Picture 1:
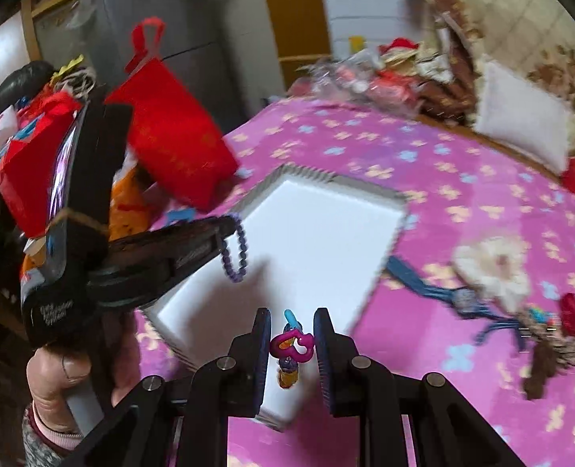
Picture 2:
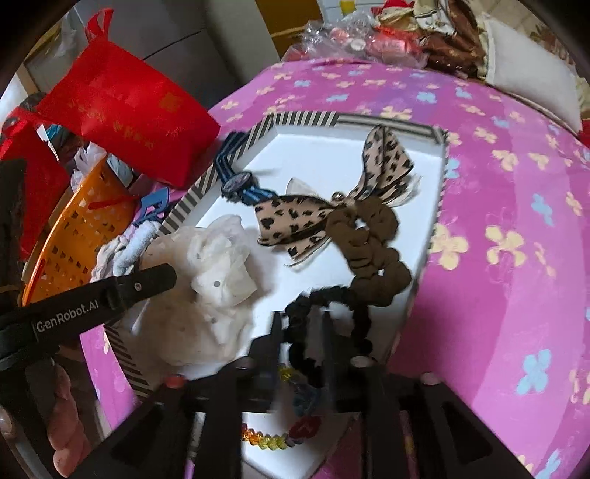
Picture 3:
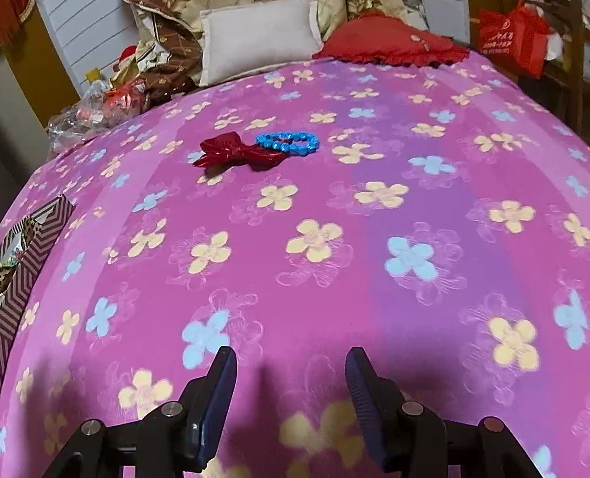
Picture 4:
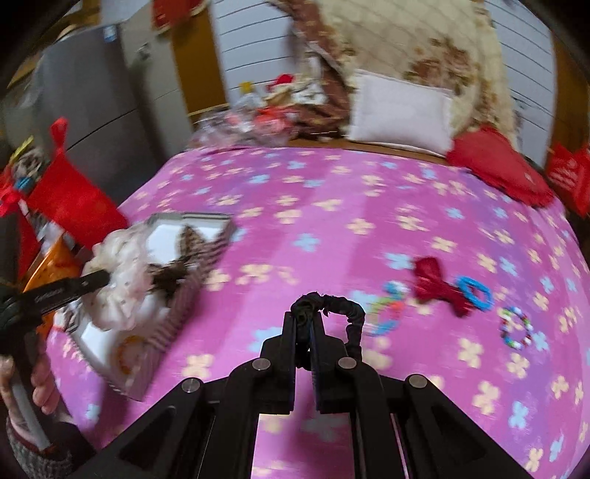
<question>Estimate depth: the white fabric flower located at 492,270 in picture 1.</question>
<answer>21.9 centimeters</answer>
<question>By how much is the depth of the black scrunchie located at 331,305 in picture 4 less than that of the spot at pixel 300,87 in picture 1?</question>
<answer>73.3 centimeters</answer>
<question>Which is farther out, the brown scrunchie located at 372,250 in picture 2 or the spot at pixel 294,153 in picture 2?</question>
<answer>the spot at pixel 294,153 in picture 2</answer>
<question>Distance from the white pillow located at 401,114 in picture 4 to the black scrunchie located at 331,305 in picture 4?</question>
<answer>85.6 centimeters</answer>
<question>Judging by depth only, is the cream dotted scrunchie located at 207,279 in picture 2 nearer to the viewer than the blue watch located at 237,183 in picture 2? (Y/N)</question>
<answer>Y</answer>
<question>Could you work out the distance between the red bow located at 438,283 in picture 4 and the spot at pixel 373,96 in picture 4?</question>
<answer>82.3 centimeters</answer>
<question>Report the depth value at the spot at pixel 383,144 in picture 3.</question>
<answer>28.4 centimeters</answer>
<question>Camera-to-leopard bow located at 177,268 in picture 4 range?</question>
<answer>32.2 centimeters</answer>
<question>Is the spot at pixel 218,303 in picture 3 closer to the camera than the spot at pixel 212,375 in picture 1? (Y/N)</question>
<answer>N</answer>
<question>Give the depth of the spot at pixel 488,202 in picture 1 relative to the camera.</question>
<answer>33.0 centimeters</answer>
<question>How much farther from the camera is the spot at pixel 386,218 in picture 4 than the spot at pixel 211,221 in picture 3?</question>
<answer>13.0 centimeters</answer>
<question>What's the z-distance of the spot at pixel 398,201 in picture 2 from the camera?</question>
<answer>17.5 centimeters</answer>
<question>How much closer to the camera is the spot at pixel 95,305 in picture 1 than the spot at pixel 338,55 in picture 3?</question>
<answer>53.5 centimeters</answer>
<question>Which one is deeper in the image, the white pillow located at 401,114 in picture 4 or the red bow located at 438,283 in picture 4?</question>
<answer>the white pillow</answer>
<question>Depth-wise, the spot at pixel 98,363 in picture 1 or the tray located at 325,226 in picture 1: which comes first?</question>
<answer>the spot at pixel 98,363 in picture 1</answer>
